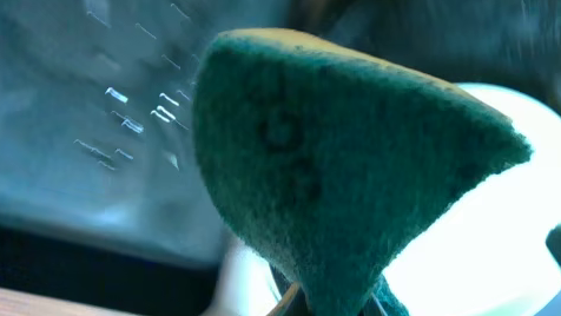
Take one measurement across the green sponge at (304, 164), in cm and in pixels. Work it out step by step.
Physical size: about 5.2 cm
Edge pixels: (198, 81), (406, 244)
Apparent size = sqrt((406 - 198)^2 + (244 - 81)^2) = 264 px
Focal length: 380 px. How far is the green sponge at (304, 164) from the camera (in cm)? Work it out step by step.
Distance from the camera = focal length * physical size / apparent size = 380 * 5.2 / 264 = 7.5 cm
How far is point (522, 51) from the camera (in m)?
0.218
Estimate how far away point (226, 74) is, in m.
0.071
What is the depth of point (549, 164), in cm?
24.3
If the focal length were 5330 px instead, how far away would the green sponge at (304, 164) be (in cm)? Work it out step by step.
Distance from the camera = focal length * physical size / apparent size = 5330 * 5.2 / 264 = 105.0 cm
